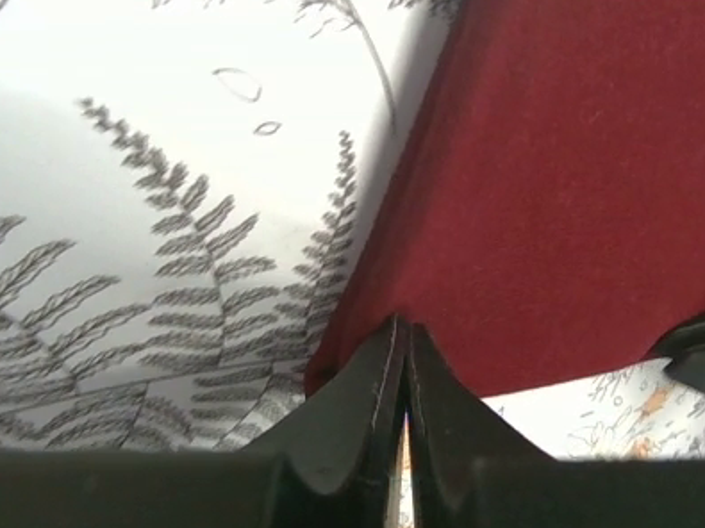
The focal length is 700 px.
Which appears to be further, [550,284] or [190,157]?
[550,284]

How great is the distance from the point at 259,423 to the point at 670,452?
0.794ft

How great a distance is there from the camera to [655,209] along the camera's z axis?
186mm

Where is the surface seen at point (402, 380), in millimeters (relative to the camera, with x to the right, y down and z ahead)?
(8, 19, 113)

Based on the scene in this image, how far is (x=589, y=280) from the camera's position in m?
0.186

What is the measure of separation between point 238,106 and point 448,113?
0.041 meters

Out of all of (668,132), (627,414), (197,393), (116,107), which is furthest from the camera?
(627,414)

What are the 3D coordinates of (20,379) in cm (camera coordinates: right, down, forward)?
(-5.1, 1.8, 11.1)

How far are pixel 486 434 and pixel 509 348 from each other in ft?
0.330

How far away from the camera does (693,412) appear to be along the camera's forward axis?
0.307 m

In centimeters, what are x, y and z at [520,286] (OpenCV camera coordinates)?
(4.1, 0.5, 17.0)

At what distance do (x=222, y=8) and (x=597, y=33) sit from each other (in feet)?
0.267

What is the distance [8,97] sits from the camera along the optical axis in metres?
0.090

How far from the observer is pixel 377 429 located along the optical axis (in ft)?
0.292

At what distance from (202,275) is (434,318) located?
2.27 inches

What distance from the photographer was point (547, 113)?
14.4 centimetres

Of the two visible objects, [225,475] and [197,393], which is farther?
[197,393]

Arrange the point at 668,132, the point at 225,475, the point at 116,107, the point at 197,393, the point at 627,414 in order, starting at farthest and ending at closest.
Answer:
the point at 627,414
the point at 668,132
the point at 197,393
the point at 116,107
the point at 225,475

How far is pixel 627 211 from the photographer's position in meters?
0.179

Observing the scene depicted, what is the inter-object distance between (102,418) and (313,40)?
0.238 feet

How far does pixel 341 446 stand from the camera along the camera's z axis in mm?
81

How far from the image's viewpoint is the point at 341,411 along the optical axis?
94mm

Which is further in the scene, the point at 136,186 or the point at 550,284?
the point at 550,284
